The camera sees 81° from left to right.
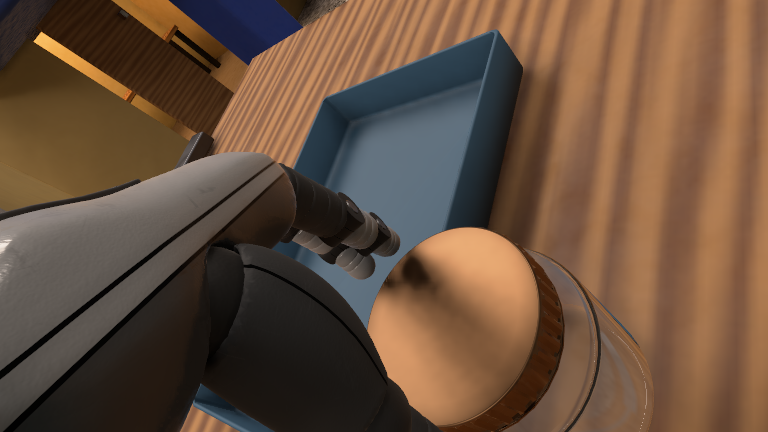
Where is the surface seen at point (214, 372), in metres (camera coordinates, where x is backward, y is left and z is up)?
(-0.081, 0.030, -0.028)

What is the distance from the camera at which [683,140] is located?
0.282 meters

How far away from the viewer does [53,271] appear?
0.191 ft

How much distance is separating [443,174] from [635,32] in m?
0.184

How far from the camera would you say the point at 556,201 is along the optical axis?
0.321 m

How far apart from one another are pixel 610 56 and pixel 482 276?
264 millimetres

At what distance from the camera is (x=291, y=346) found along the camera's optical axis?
83 mm

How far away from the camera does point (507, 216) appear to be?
343mm

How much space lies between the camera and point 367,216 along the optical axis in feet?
0.610

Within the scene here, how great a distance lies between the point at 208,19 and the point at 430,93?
2.388 metres

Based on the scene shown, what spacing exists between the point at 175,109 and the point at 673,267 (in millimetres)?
3374

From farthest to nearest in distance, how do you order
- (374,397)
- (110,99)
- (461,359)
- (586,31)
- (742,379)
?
(110,99)
(586,31)
(742,379)
(461,359)
(374,397)

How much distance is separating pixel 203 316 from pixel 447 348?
123mm

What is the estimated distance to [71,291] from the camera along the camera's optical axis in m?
0.058

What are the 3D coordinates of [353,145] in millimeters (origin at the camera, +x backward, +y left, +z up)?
(-540, 36, 84)

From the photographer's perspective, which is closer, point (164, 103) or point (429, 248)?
point (429, 248)

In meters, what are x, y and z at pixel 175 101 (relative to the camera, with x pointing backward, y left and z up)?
(-3.124, 1.442, 0.792)

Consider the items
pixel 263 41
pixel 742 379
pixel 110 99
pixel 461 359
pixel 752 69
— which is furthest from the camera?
pixel 110 99

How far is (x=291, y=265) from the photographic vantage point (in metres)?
0.090

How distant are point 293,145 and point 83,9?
9.666 ft

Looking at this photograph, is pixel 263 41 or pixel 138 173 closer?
pixel 263 41

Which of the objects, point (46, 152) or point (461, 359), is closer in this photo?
point (461, 359)

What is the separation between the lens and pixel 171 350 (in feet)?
0.214
